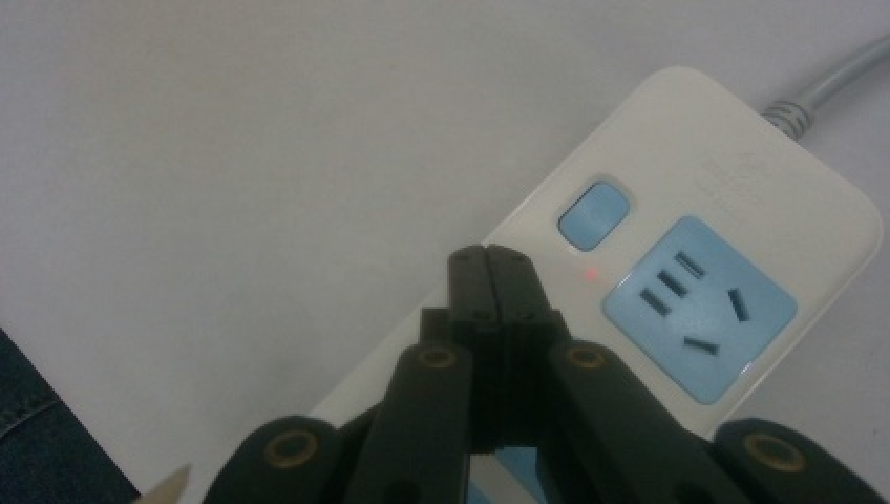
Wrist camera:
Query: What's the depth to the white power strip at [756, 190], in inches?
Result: 4.5 inches
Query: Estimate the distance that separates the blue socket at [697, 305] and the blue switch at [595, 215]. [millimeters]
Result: 32 millimeters
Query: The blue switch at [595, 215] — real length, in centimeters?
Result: 1.9 centimeters
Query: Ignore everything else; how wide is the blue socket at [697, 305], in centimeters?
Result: 3.4 centimeters
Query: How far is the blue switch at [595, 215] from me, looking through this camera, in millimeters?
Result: 116 millimeters
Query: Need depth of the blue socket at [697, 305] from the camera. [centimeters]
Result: 10.9 centimeters
